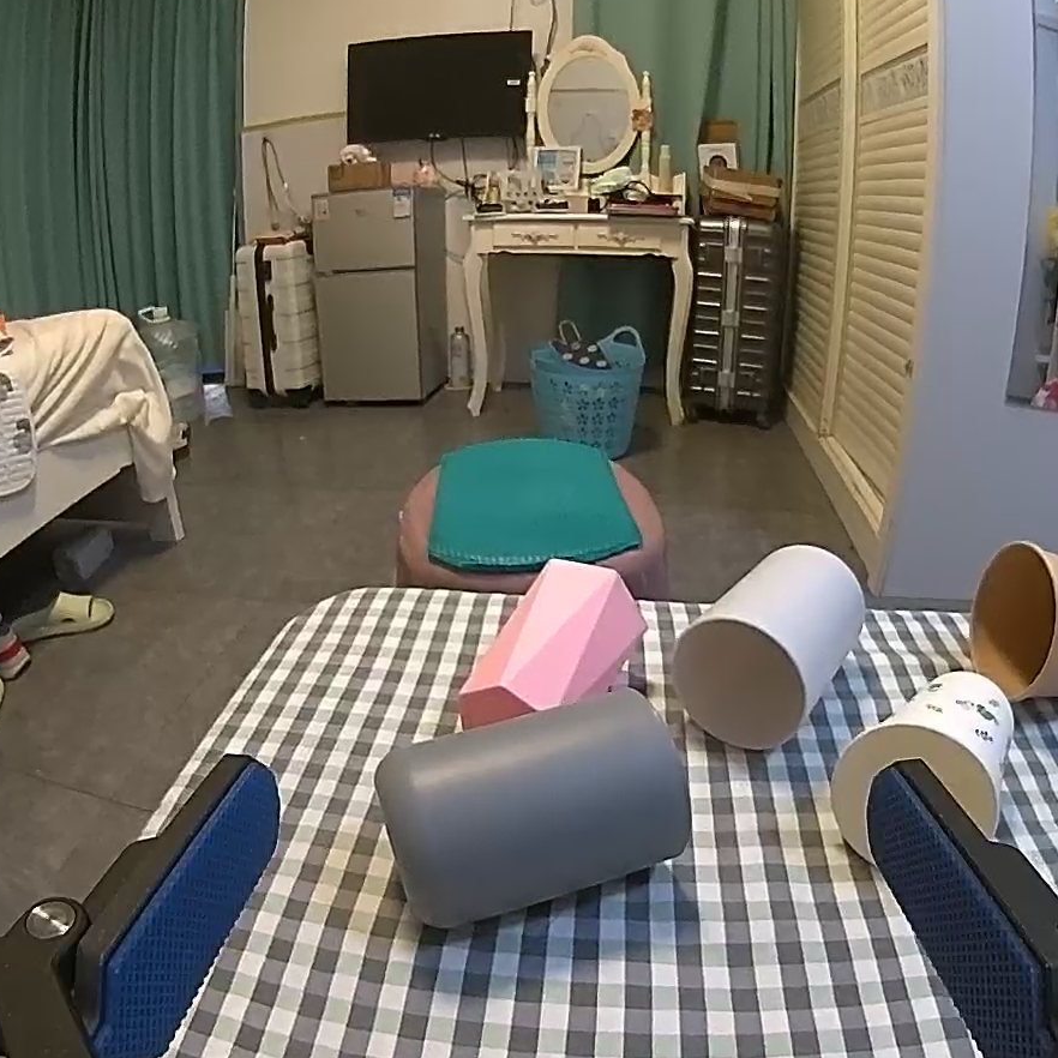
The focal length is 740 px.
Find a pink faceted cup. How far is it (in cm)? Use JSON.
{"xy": [557, 642], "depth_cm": 33.2}
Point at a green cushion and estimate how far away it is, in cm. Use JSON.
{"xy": [533, 522], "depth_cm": 66.8}
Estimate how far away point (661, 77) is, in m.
2.288
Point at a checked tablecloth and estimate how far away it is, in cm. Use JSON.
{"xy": [599, 1056], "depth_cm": 20.1}
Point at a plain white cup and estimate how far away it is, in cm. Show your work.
Position in the image: (767, 660)
Edges: (717, 599), (827, 689)
Size in pixels = √((827 − 717)² + (689 − 599)²) = 142 px
Actual size ≈ 6.6 cm
Distance from the camera = focal length × actual size / size in pixels = 740 × 6.6 / 142 = 34.4 cm
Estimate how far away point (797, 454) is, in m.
2.254
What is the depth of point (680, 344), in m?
2.369
